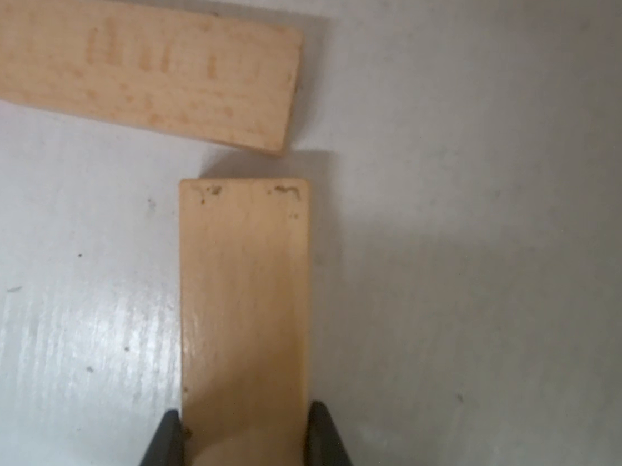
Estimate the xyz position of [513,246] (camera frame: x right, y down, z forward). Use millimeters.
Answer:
(47, 3, 102)

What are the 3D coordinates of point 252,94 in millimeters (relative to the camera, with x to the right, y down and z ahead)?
(-13, -28, 80)

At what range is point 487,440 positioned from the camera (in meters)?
0.107

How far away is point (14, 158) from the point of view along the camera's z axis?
88mm

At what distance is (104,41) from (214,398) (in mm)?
79

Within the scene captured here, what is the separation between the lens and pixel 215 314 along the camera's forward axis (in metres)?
0.080

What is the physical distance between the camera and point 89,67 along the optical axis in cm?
7.6

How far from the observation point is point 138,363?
98 mm

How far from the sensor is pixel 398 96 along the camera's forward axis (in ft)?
0.316

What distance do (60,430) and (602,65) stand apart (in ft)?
0.540

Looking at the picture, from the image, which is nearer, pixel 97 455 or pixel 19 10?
pixel 19 10

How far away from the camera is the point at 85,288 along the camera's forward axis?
0.094 meters

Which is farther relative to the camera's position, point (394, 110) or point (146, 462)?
point (394, 110)

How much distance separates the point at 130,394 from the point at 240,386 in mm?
41

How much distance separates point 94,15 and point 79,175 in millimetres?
38

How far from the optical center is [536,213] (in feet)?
0.334

